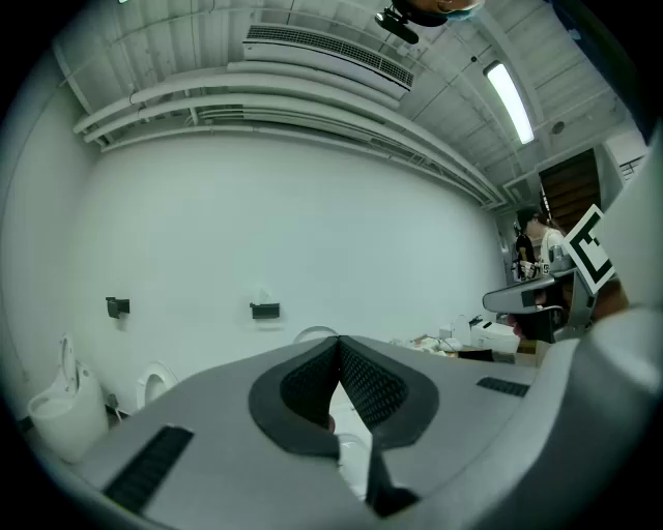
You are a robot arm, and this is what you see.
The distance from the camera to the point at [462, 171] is 151.2 cm.
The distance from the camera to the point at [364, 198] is 124.7 cm.
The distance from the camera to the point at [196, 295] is 75.0 cm.
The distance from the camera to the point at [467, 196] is 207.6 cm.
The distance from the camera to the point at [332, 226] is 111.1 cm.
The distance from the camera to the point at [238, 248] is 87.6 cm.
